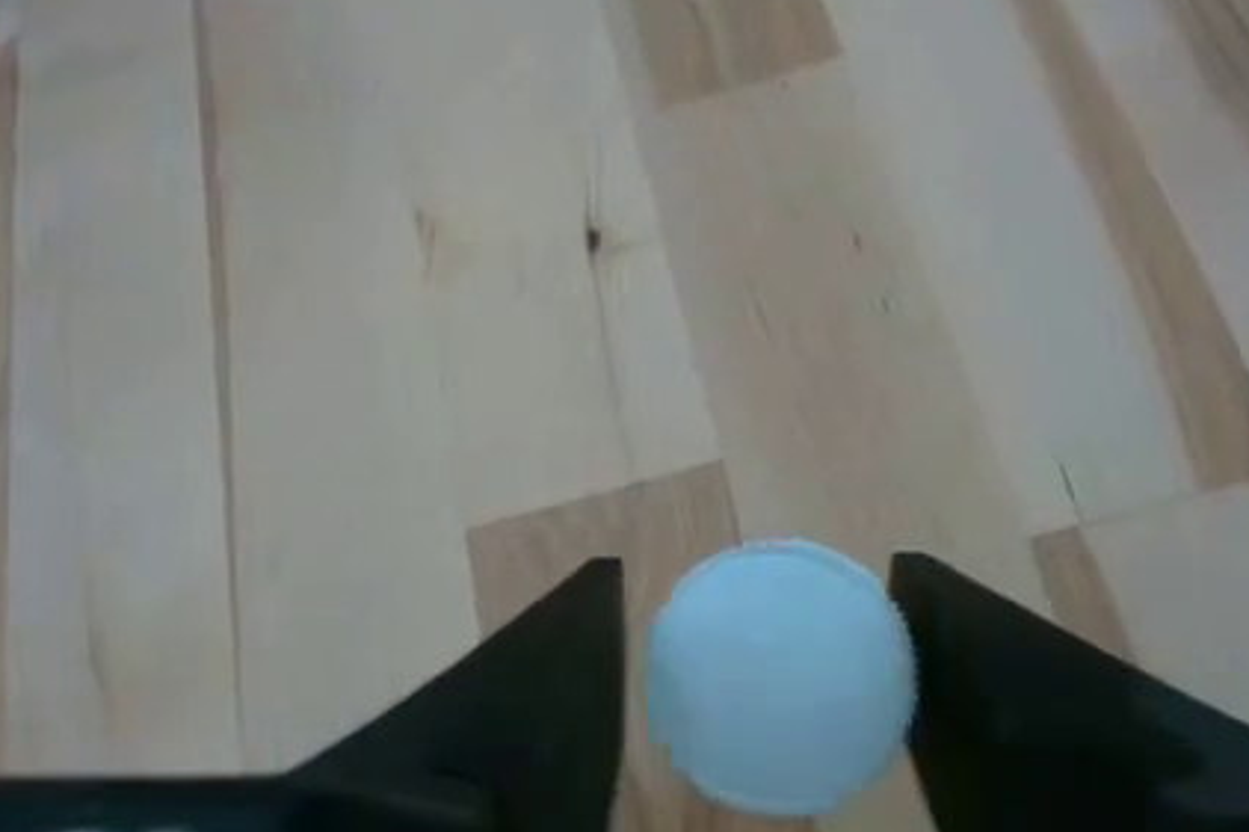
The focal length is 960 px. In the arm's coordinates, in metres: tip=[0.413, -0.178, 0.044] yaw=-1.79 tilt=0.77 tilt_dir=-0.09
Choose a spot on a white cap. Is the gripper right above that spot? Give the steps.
White cap: at (779, 655)
Where the gripper would land: (768, 600)
Gap right in the picture: about 0.002 m
Gap up in the picture: about -0.009 m
Picture right, in the arm's axes = (cos(yaw), sin(yaw)) = (cos(-1.79), sin(-1.79)) = (-0.217, -0.976)
Picture up, in the arm's axes = (-sin(yaw), cos(yaw)) = (0.976, -0.217)
Move = gap right * picture right + gap up * picture up = 0.002 * (-0.217, -0.976) + (-0.009) * (0.976, -0.217) = (-0.009, 0.000) m
Target = tip + move = (0.413, -0.178) + (-0.009, 0.000) = (0.404, -0.178) m
Length of the move = sqrt((-0.009)^2 + 0.000^2) = 0.009 m
Lined up (within 0.02 m)? 0.009 < 0.02, so yes
